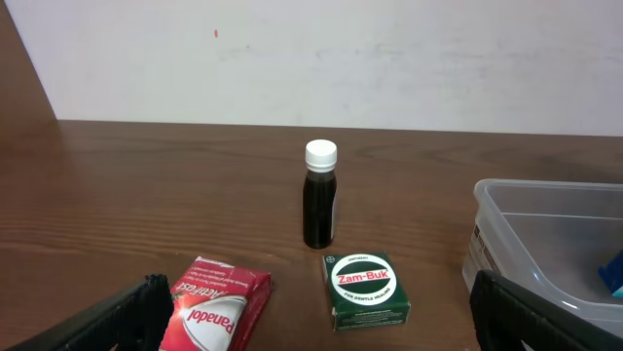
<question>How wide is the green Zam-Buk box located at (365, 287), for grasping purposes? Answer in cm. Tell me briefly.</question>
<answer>Probably around 6.4cm.</answer>
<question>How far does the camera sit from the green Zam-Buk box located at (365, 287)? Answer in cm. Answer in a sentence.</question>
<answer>The green Zam-Buk box located at (365, 287) sits about 26.9cm away.</answer>
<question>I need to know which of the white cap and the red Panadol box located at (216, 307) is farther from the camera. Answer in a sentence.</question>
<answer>The more distant is the white cap.</answer>
